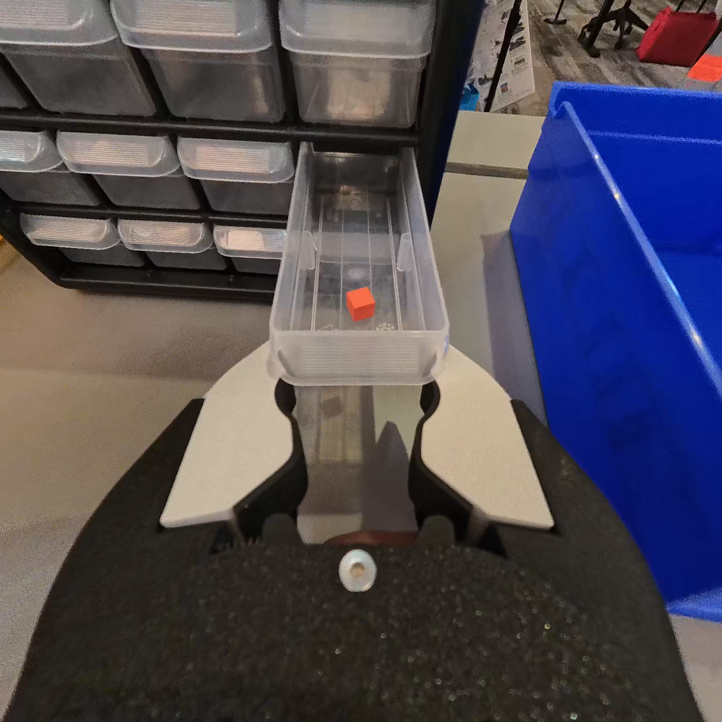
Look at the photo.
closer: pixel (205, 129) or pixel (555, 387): pixel (205, 129)
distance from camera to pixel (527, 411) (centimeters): 9
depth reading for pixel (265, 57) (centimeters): 12
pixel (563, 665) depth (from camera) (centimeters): 4
